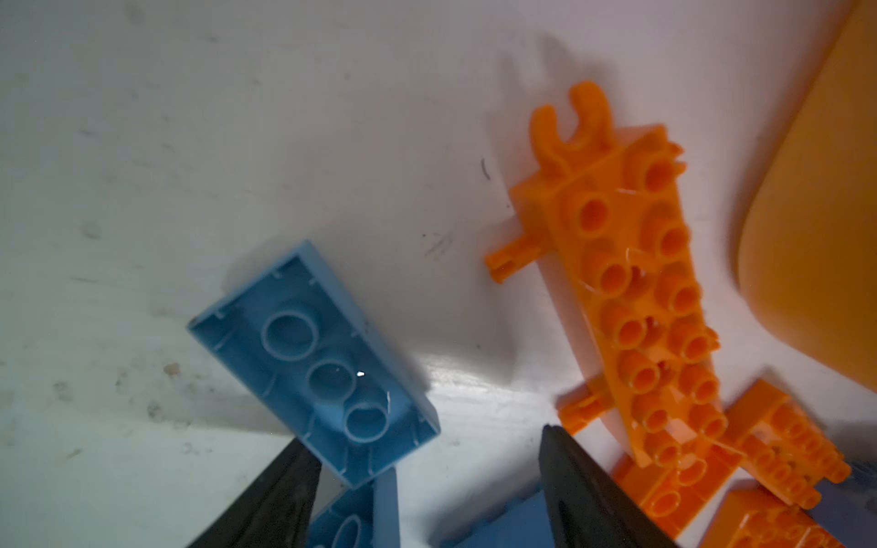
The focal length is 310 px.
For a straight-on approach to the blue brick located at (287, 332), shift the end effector 3.5 cm left and 4.0 cm up.
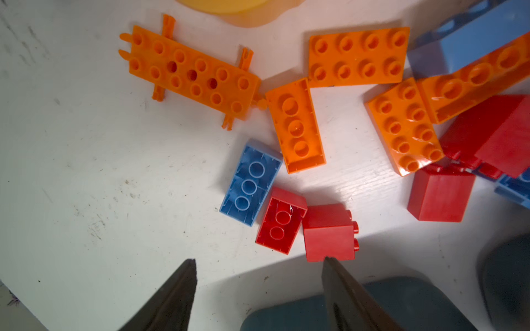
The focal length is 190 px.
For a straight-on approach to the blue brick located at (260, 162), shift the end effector 0.1 cm right and 2.2 cm up.
